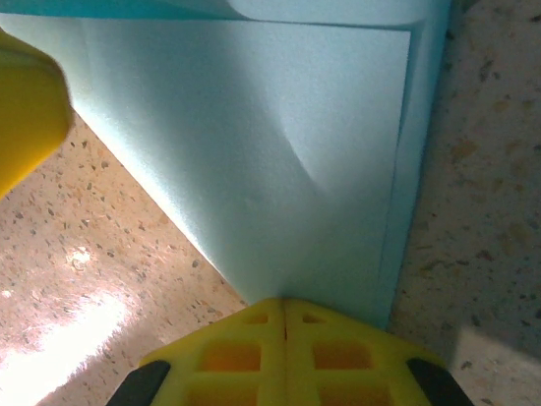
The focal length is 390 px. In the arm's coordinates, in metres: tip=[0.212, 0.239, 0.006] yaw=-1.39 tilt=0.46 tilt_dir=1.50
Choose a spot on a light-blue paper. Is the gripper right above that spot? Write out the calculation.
Light-blue paper: pixel (255, 74)
Going straight down, the gripper lands at: (288, 318)
Offset right in the picture: about -0.005 m
Offset up in the picture: about 0.058 m
Picture right, in the arm's axes = (cos(yaw), sin(yaw)) = (cos(-1.39), sin(-1.39)) = (0.180, -0.984)
Picture up, in the arm's axes = (-sin(yaw), cos(yaw)) = (0.984, 0.180)
Move = offset right * picture right + offset up * picture up = -0.005 * (0.180, -0.984) + 0.058 * (0.984, 0.180) = (0.056, 0.015) m
Goal = tip + move = (0.212, 0.239) + (0.056, 0.015) = (0.268, 0.254) m
Length of the move = sqrt(0.056^2 + 0.015^2) = 0.058 m
Lined up (within 0.02 m)? 0.058 >= 0.02, so no
